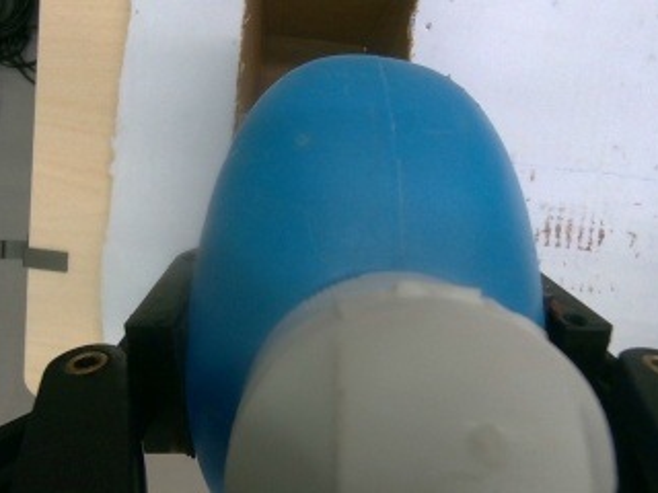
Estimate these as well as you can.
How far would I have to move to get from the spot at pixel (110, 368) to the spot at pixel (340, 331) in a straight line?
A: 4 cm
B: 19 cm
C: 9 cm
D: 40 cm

A: 4 cm

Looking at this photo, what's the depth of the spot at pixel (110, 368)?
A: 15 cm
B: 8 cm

B: 8 cm

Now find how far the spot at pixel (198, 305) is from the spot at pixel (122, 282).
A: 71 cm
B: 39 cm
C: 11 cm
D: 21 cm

B: 39 cm

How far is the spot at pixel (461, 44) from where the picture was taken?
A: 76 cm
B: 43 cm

B: 43 cm

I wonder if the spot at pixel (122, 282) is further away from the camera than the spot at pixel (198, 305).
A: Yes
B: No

A: Yes

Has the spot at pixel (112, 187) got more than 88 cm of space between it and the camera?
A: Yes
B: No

B: No

